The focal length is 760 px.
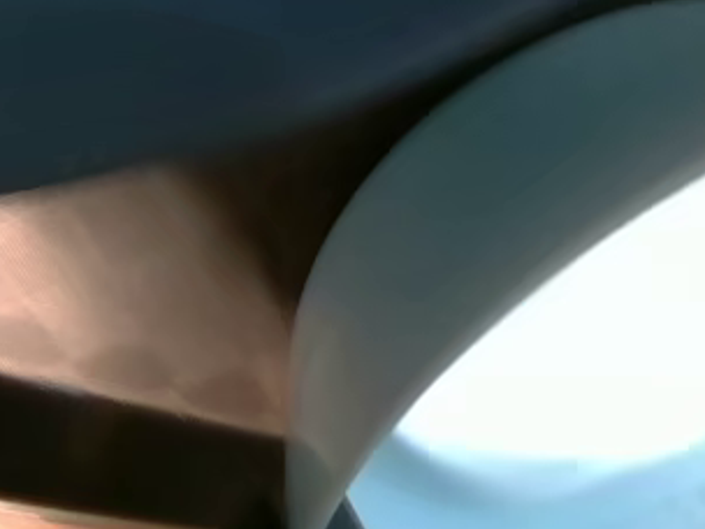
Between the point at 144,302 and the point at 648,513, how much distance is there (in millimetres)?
104

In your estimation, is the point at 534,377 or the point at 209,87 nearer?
the point at 209,87

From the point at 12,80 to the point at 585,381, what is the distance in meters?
0.105

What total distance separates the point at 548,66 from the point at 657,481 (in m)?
0.092

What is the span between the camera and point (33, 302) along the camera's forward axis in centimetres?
10.8

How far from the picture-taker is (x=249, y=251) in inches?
4.43

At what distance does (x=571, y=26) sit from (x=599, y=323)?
5.0cm

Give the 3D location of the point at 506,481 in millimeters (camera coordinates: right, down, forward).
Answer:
(29, 41, 146)

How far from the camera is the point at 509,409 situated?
137 millimetres

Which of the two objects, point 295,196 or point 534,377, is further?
point 534,377

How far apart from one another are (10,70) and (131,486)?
3.00 inches

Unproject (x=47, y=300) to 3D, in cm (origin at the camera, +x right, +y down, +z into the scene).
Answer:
(-4.6, 0.5, 10.8)

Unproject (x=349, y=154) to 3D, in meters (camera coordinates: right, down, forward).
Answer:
(-0.001, -0.016, 0.108)

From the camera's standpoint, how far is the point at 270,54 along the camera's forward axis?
9.7 centimetres

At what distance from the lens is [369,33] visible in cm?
9.9

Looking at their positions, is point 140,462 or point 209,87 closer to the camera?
point 209,87

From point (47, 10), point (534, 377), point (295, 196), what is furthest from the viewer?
point (534, 377)

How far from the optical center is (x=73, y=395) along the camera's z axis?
118 mm

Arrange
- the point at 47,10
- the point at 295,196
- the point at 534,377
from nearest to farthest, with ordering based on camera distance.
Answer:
1. the point at 47,10
2. the point at 295,196
3. the point at 534,377

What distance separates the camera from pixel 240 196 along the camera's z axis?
10.7 cm

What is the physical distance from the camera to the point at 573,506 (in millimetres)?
150

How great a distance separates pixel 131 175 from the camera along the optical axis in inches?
3.99

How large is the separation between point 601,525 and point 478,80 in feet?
0.302
